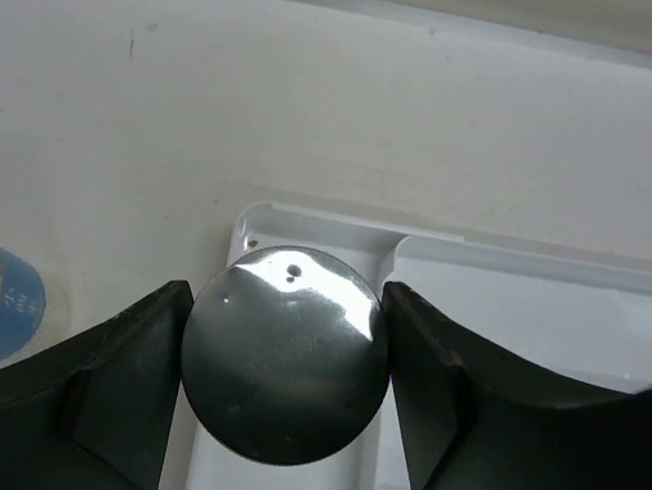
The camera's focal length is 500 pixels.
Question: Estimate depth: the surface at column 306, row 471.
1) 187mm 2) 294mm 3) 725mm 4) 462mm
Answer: 2)

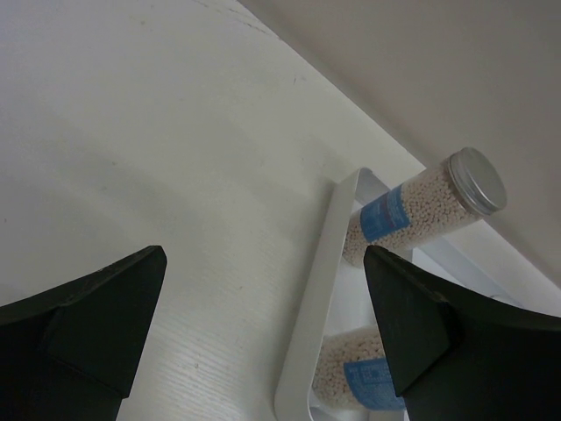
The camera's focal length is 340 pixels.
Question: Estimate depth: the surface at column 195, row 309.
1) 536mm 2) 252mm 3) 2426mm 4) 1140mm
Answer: 2)

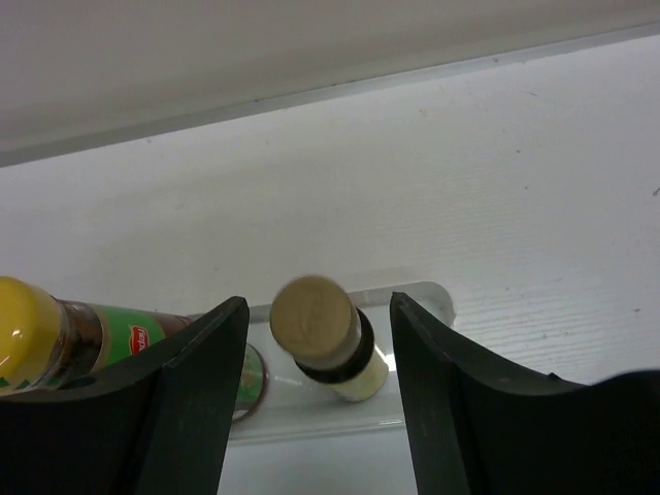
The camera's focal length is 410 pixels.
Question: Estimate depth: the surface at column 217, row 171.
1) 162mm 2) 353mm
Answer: 2)

